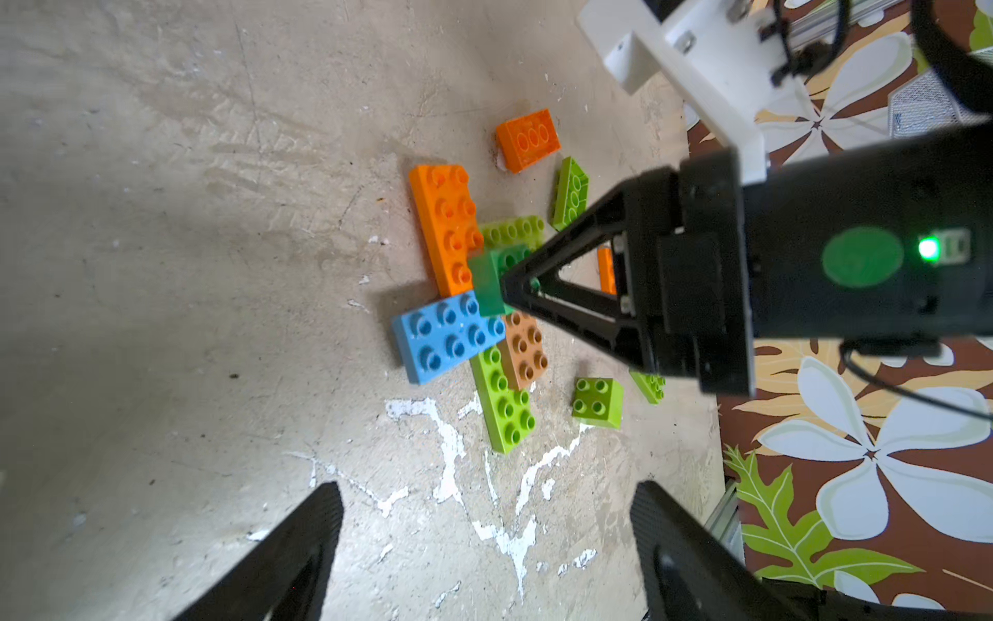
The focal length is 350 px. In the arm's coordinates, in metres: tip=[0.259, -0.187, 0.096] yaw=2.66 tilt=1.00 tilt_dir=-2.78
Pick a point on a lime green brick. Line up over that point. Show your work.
Lime green brick: pixel (508, 417)
Spot straight below the gripper: (352, 457)
Gap right in the image ≈ 0.090 m
Gap up in the image ≈ 0.011 m
Image right, in the arm's axes = (cos(yaw), sin(yaw)) = (cos(2.66), sin(2.66)) = (-0.886, 0.463)
Image up, in the arm's axes = (-sin(yaw), cos(yaw)) = (-0.463, -0.886)
Move = gap right × image right + gap up × image up = 0.090 × (-0.886, 0.463) + 0.011 × (-0.463, -0.886) = (-0.085, 0.032) m
New position = tip + move = (0.259, -0.187) + (-0.085, 0.032) = (0.174, -0.155) m
Length of the move = √((-0.085)² + 0.032²) = 0.091 m
Lined up before the move (within 0.02 m)? 0.091 ≥ 0.02, so no
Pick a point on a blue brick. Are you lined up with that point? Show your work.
Blue brick: pixel (442, 333)
Spot straight below the gripper: (352, 457)
Gap right in the image ≈ 0.032 m
Gap up in the image ≈ 0.053 m
Image right, in the arm's axes = (cos(yaw), sin(yaw)) = (cos(2.66), sin(2.66)) = (-0.886, 0.463)
Image up, in the arm's axes = (-sin(yaw), cos(yaw)) = (-0.463, -0.886)
Move = gap right × image right + gap up × image up = 0.032 × (-0.886, 0.463) + 0.053 × (-0.463, -0.886) = (-0.053, -0.032) m
New position = tip + move = (0.259, -0.187) + (-0.053, -0.032) = (0.206, -0.219) m
Length of the move = √((-0.053)² + (-0.032)²) = 0.062 m
Lined up (within 0.02 m)? 0.062 ≥ 0.02, so no
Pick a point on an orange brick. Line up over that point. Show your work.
Orange brick: pixel (529, 138)
Spot straight below the gripper: (352, 457)
Gap right in the image ≈ 0.108 m
Gap up in the image ≈ 0.194 m
Image right, in the arm's axes = (cos(yaw), sin(yaw)) = (cos(2.66), sin(2.66)) = (-0.886, 0.463)
Image up, in the arm's axes = (-sin(yaw), cos(yaw)) = (-0.463, -0.886)
Move = gap right × image right + gap up × image up = 0.108 × (-0.886, 0.463) + 0.194 × (-0.463, -0.886) = (-0.186, -0.122) m
New position = tip + move = (0.259, -0.187) + (-0.186, -0.122) = (0.073, -0.309) m
Length of the move = √((-0.186)² + (-0.122)²) = 0.222 m
Lined up before the move (within 0.02 m)? 0.222 ≥ 0.02, so no
